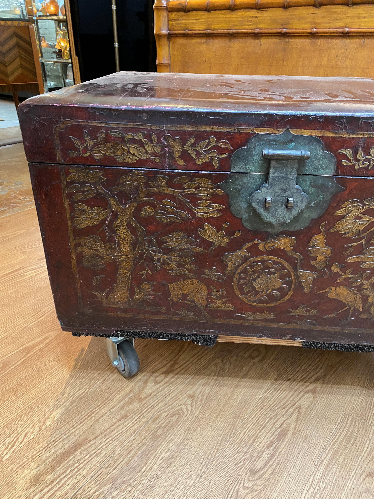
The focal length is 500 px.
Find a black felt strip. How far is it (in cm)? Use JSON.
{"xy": [157, 336], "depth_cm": 104.1}
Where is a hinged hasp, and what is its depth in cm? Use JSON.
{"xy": [281, 188], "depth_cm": 86.8}
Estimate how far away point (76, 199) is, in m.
0.909
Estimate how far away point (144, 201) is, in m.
0.901
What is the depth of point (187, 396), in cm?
106.9
